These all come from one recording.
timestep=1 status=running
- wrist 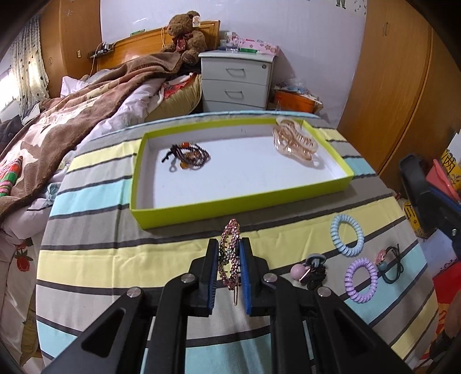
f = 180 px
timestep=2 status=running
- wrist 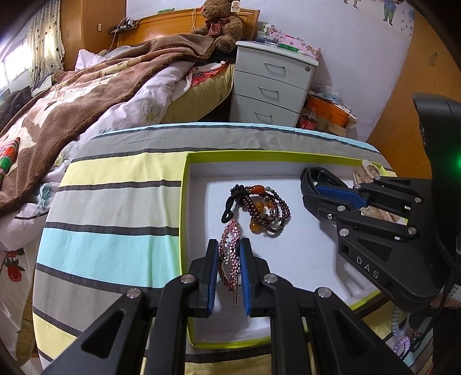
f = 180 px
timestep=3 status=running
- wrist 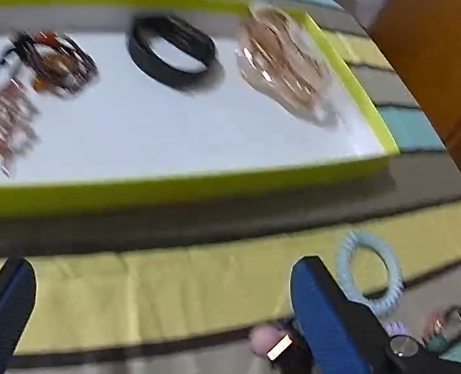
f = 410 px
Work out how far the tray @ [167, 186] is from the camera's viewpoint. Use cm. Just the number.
19.0

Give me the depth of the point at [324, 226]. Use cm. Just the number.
24.7

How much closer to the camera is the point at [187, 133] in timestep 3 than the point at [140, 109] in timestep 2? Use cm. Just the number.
13.9

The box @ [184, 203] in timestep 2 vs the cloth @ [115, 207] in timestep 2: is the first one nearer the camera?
Yes.

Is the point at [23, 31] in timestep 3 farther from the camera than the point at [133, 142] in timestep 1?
No.

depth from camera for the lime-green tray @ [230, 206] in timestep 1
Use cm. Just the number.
17.6

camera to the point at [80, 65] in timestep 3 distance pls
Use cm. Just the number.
23.4

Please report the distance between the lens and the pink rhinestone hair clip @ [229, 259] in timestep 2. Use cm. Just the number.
12.0

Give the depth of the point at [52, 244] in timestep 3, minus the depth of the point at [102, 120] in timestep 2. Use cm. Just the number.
-14.3

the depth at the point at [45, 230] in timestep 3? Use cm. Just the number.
17.9

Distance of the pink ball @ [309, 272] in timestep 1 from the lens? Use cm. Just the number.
14.0

